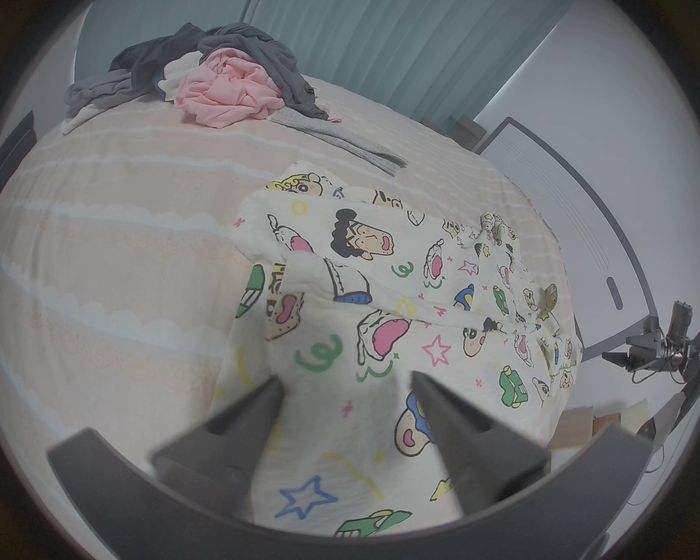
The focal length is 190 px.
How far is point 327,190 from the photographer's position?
166mm

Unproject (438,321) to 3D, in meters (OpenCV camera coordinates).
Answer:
(0.072, 0.033, 0.143)

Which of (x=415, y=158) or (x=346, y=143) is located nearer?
(x=346, y=143)

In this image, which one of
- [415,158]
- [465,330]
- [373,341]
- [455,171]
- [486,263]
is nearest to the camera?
[373,341]

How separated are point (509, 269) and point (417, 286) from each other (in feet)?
0.934

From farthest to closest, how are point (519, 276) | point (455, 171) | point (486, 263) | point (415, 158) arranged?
point (455, 171)
point (415, 158)
point (519, 276)
point (486, 263)

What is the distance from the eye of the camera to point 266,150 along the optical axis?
0.181 metres

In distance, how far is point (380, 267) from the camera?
16.0 cm

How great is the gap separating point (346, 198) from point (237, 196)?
3.80 inches

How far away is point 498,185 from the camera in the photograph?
615mm

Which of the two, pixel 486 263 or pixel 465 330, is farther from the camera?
pixel 486 263

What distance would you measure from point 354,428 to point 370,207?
166mm

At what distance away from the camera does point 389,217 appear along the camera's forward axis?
0.178 m

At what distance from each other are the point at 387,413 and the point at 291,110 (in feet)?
1.290

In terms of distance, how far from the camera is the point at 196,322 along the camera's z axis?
3.36 inches

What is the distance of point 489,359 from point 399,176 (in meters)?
0.292

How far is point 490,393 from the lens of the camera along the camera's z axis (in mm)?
127

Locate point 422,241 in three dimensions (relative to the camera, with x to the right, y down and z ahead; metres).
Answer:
(0.077, -0.040, 0.189)

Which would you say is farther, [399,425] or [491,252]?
[491,252]

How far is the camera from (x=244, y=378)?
0.259 ft

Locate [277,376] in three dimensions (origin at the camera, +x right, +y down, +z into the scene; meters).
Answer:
(-0.036, 0.049, 0.087)

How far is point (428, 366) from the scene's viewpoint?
12.6cm

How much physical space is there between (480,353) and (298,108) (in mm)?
418
